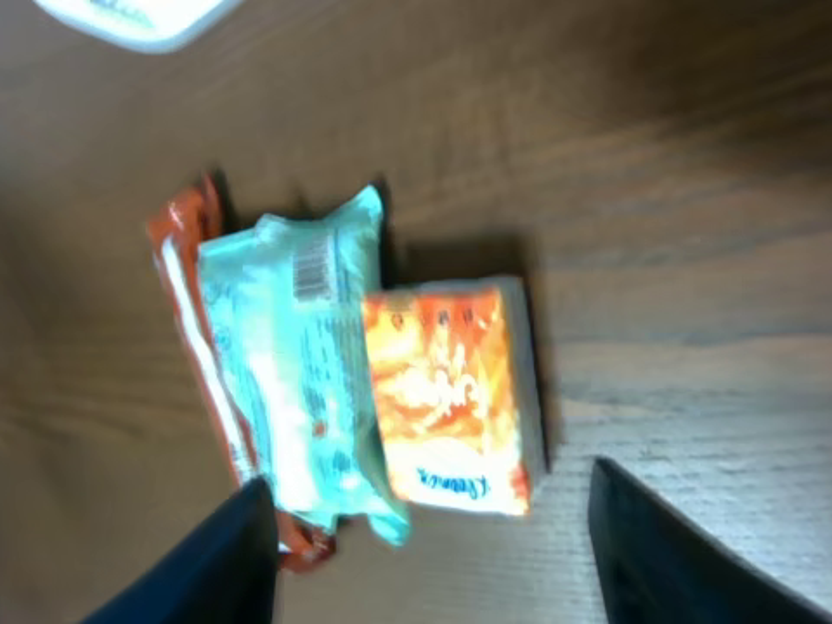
How far is the pale green packet at pixel (290, 271) from the end effector fingertips?
Answer:
about 13.0 centimeters
How far do I shift left or right to line up with the orange snack packet at pixel (448, 330)?
Answer:
right by 0.9 centimeters
How far does the hand have to reach forward to get level with the orange snack packet at pixel (448, 330)?
Answer:
about 8.6 centimeters
